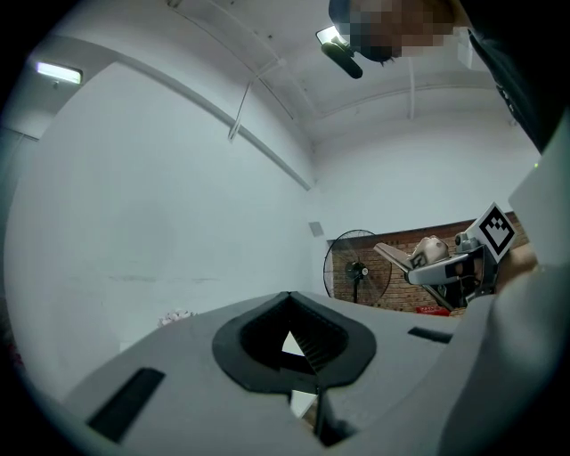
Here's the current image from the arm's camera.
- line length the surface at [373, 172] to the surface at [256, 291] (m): 1.94
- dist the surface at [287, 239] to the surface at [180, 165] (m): 1.03
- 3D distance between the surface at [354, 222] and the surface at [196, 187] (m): 1.65
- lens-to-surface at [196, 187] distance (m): 0.64
